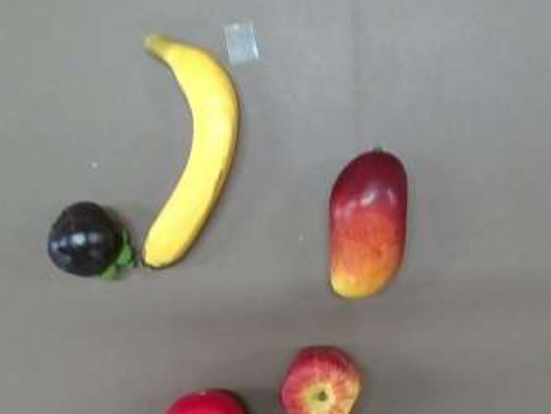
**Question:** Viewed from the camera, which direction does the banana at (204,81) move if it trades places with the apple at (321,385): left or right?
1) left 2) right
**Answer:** 2)

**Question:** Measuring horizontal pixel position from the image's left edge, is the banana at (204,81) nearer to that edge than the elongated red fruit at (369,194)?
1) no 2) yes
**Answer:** 2)

